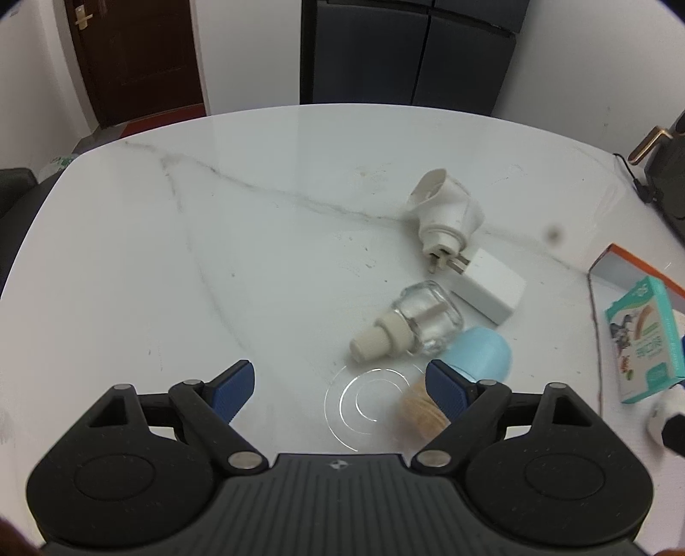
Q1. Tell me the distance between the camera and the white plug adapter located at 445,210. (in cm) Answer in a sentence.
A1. Relative to the camera, the white plug adapter located at 445,210 sits at a depth of 23.3 cm.

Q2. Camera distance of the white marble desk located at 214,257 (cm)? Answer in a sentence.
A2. The distance from the camera to the white marble desk located at 214,257 is 24.7 cm.

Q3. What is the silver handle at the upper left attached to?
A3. The handle is gold-coloured rather than silver, and it is attached to a dark brown door.

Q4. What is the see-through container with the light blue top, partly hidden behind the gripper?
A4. It looks like a holder full of wooden toothpicks.

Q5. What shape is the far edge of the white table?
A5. The far edge of the table is a gentle outward curve.

